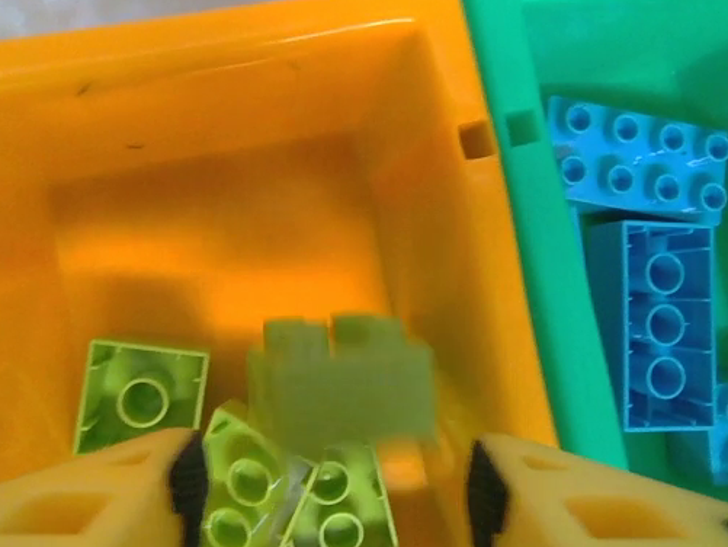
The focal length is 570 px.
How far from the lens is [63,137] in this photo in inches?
5.00

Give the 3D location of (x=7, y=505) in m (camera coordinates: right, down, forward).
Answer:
(-0.041, 0.027, 0.065)

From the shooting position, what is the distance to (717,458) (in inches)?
7.38

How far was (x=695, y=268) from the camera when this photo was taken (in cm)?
18.6

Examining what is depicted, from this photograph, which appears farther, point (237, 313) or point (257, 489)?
point (237, 313)

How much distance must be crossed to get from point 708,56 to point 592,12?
7.8 centimetres

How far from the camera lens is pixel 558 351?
0.12 meters

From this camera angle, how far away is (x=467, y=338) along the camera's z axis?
0.412 ft

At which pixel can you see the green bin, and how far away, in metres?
[516,42], 0.116 metres

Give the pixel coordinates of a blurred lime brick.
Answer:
(342,384)

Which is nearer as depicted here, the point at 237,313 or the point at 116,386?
the point at 116,386

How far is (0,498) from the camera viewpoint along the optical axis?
6.6 centimetres

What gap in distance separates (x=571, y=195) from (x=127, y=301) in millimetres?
141

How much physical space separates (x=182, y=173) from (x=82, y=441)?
0.08 metres

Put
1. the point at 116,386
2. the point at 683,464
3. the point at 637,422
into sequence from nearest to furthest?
1. the point at 116,386
2. the point at 637,422
3. the point at 683,464

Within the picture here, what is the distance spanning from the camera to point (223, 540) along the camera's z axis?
0.522ft

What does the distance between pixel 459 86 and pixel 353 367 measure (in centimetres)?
6.1

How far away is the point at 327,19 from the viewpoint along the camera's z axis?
109 millimetres

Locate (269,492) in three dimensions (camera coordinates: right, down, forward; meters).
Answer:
(-0.026, 0.060, 0.158)
